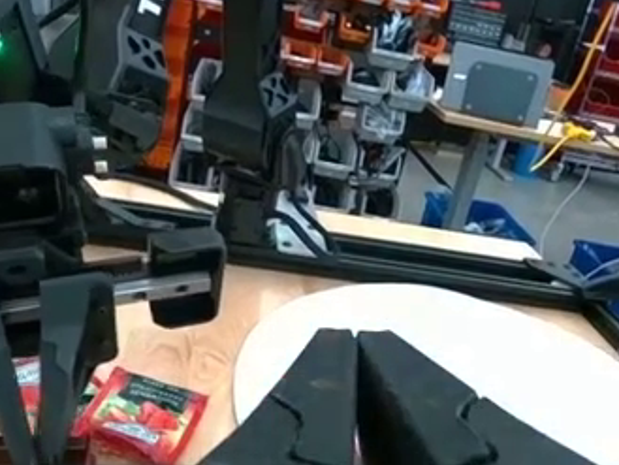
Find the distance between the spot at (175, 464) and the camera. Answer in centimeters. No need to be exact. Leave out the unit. 34
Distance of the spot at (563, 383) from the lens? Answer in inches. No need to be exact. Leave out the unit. 20
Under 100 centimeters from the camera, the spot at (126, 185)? Yes.
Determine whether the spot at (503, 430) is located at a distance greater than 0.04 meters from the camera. Yes.
